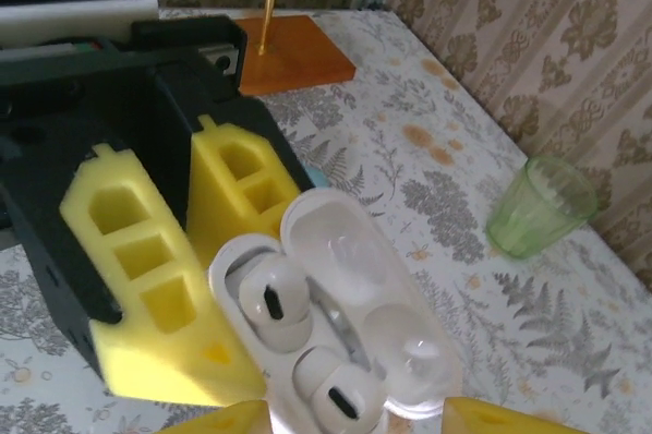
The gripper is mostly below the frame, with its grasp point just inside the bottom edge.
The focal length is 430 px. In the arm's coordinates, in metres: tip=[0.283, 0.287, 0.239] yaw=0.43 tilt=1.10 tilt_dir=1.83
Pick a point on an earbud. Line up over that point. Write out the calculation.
Earbud: at (345, 396)
Spot straight below the gripper: (357, 419)
Error right in the image ≈ -0.003 m
Error up in the image ≈ 0.005 m
Image right, in the arm's axes = (cos(yaw), sin(yaw)) = (cos(0.43), sin(0.43)) = (0.909, 0.417)
Image up, in the arm's axes = (-sin(yaw), cos(yaw)) = (-0.417, 0.909)
Move = error right × image right + error up × image up = -0.003 × (0.909, 0.417) + 0.005 × (-0.417, 0.909) = (-0.005, 0.003) m
New position = tip + move = (0.283, 0.287) + (-0.005, 0.003) = (0.278, 0.290) m
Distance to move = √((-0.005)² + 0.003²) = 0.006 m
Already lined up (within 0.02 m)? 0.006 < 0.02, so yes
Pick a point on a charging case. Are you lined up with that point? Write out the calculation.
Charging case: at (372, 314)
Spot straight below the gripper: (357, 419)
Error right in the image ≈ 0.001 m
Error up in the image ≈ 0.021 m
Image right, in the arm's axes = (cos(yaw), sin(yaw)) = (cos(0.43), sin(0.43)) = (0.909, 0.417)
Image up, in the arm's axes = (-sin(yaw), cos(yaw)) = (-0.417, 0.909)
Move = error right × image right + error up × image up = 0.001 × (0.909, 0.417) + 0.021 × (-0.417, 0.909) = (-0.008, 0.020) m
New position = tip + move = (0.283, 0.287) + (-0.008, 0.020) = (0.275, 0.307) m
Distance to move = √((-0.008)² + 0.020²) = 0.022 m
Lined up (within 0.02 m)? 0.022 ≥ 0.02, so no
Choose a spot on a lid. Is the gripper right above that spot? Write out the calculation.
Lid: at (330, 236)
Spot straight below the gripper: (357, 419)
Error right in the image ≈ -0.011 m
Error up in the image ≈ 0.037 m
Image right, in the arm's axes = (cos(yaw), sin(yaw)) = (cos(0.43), sin(0.43)) = (0.909, 0.417)
Image up, in the arm's axes = (-sin(yaw), cos(yaw)) = (-0.417, 0.909)
Move = error right × image right + error up × image up = -0.011 × (0.909, 0.417) + 0.037 × (-0.417, 0.909) = (-0.025, 0.029) m
New position = tip + move = (0.283, 0.287) + (-0.025, 0.029) = (0.258, 0.316) m
Distance to move = √((-0.025)² + 0.029²) = 0.038 m
Lined up (within 0.02 m)? 0.038 ≥ 0.02, so no
